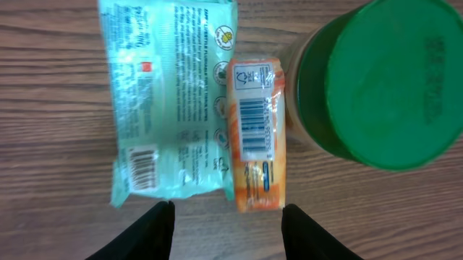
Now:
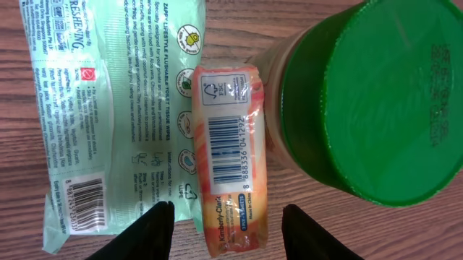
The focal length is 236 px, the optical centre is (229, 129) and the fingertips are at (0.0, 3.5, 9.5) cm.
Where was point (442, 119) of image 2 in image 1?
[436, 100]
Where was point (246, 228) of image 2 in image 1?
[268, 189]
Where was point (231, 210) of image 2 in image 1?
[257, 174]
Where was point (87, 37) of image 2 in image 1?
[147, 38]
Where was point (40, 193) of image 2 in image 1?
[107, 161]
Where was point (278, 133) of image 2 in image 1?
[296, 113]
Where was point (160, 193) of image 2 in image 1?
[198, 164]
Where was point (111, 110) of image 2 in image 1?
[162, 95]
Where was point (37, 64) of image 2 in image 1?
[111, 60]
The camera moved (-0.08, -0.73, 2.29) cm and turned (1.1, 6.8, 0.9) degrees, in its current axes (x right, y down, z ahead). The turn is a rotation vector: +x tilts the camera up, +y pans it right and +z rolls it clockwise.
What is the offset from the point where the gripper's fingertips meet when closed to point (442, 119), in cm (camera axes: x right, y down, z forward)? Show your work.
In image 1: (436, 100)
Lens distortion: small
Corrected for the turn = (436, 100) rotated by (-1.1, -6.8, -0.9) degrees = (390, 104)
Disparity in x = 390 - 442 = -52 px
Pixels from centre = 390 - 229 = 161 px
Depth = (focal length · move right - pixels from centre · move ahead) / disparity = (236 · (-0.08) - 161 · 2.29) / (-52) = (-18.88 - 368.69) / (-52) = -387.57 / (-52) = 7.5 cm
Right of the camera = (x - centre x) · depth / focal length = (442 - 229) · 7.5 / 236 = 6.8 cm
Down from the camera = (y - centre y) · depth / focal length = (119 - 129) · 7.5 / 236 = -0.3 cm
From the fingertips = (right, down, depth) - fingertips = (6.8, -0.3, 7.5) - (0.0, 3.5, 9.5) = (6.8, -3.8, -2.0) cm
Would closing now pinch that exact spot? no
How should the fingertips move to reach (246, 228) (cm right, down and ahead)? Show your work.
In image 1: (268, 189)
Lens distortion: small
Corrected for the turn = (268, 189) rotated by (-1.1, -6.8, -0.9) degrees = (241, 193)
Disparity in y = 193 - 228 = -35 px
Pixels from centre = 193 - 129 = 64 px
Depth = (focal length · move down - pixels from centre · move ahead) / disparity = (236 · (-0.73) - 64 · 2.29) / (-35) = (-172.28 - 146.56) / (-35) = -318.84 / (-35) = 9.1 cm
Right of the camera = (x - centre x) · depth / focal length = (246 - 229) · 9.1 / 236 = 0.7 cm
Down from the camera = (y - centre y) · depth / focal length = (228 - 129) · 9.1 / 236 = 3.8 cm
From the fingertips = (right, down, depth) - fingertips = (0.7, 3.8, 9.1) - (0.0, 3.5, 9.5) = (0.7, 0.3, -0.4) cm
Would closing now pinch that exact spot? yes
